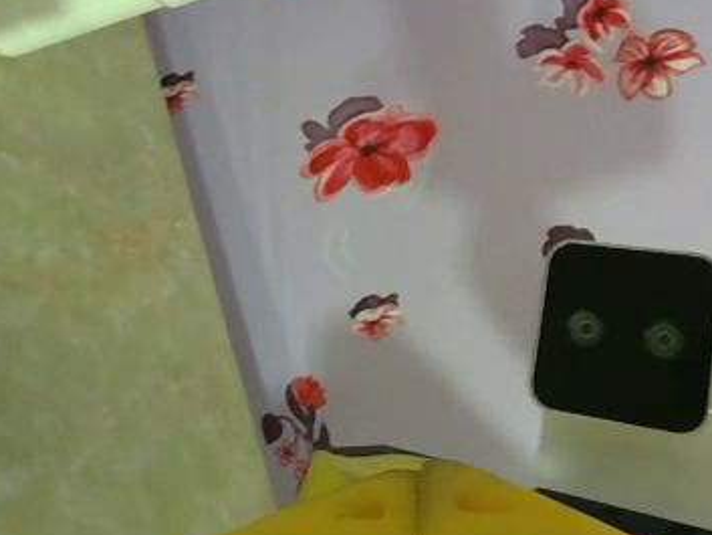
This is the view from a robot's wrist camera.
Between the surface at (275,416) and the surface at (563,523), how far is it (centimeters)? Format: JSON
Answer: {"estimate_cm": 61.0}
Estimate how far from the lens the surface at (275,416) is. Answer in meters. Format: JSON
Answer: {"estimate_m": 0.671}
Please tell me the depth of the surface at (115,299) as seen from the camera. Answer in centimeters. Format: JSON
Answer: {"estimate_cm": 47.9}
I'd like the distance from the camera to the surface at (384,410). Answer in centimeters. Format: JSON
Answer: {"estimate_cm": 64.8}
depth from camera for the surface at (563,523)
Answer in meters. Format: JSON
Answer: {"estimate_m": 0.075}
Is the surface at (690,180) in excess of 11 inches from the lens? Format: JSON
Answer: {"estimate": true}
